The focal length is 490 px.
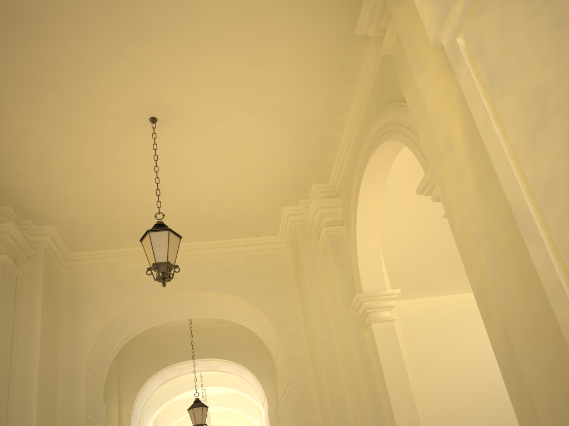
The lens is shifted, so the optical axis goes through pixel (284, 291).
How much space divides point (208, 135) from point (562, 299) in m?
6.11

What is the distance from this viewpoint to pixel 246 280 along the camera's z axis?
31.9ft

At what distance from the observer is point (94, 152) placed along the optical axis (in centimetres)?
703

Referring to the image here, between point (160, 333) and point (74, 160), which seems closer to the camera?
point (74, 160)

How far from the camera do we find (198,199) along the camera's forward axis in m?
8.46

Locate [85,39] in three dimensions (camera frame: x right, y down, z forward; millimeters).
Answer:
(-2216, -2804, 5429)

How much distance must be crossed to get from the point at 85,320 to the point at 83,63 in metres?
4.82

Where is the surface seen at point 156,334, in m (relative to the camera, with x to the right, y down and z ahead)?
(-3.60, 1.23, 13.67)

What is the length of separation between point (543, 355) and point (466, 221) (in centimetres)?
156

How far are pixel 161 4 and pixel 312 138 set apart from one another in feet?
9.72

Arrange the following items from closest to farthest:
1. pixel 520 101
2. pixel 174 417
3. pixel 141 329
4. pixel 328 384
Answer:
pixel 520 101 < pixel 328 384 < pixel 141 329 < pixel 174 417

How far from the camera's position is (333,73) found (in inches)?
253

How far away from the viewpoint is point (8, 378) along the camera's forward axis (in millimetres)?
7248

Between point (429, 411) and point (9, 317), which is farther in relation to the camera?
point (429, 411)

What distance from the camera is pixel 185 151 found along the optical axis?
730cm

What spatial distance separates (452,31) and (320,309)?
6.30 m

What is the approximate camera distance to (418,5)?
2.65 metres

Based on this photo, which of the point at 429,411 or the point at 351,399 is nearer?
the point at 351,399

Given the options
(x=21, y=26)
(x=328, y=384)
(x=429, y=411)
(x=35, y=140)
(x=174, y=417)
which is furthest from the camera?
(x=174, y=417)

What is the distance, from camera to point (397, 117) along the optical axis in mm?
5598

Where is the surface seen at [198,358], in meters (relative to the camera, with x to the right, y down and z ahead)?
(-2.40, 1.90, 13.53)

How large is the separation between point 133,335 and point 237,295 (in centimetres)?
257

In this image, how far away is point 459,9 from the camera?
233 centimetres
